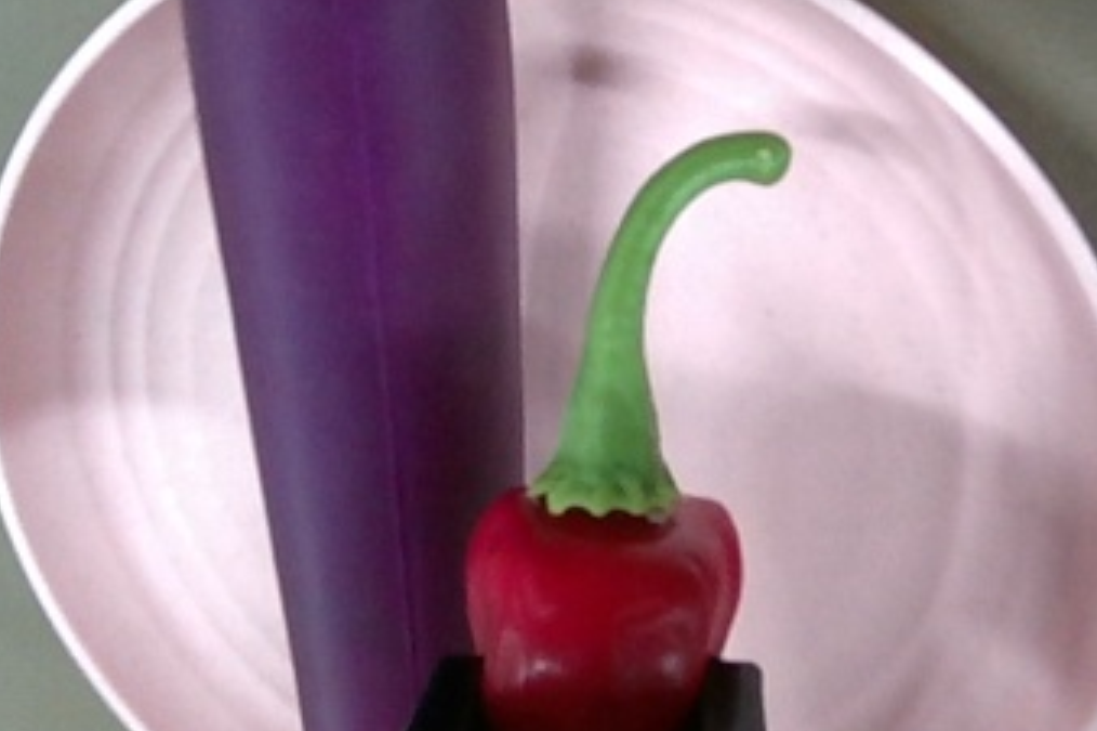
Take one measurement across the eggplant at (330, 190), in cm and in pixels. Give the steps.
True span ≈ 3.7 cm
Opposite edges: (213, 203), (513, 170)
Span in pixels = √((513 − 213)² + (203 − 170)²) = 302 px
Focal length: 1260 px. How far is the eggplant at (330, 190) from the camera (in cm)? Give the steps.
Distance = focal length × true span / span in pixels = 1260 × 3.7 / 302 = 15.4 cm
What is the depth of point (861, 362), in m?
0.200
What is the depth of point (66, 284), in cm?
21.5
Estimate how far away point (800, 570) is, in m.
0.217
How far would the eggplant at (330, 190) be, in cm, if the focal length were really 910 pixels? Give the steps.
Distance = focal length × true span / span in pixels = 910 × 3.7 / 302 = 11.1 cm
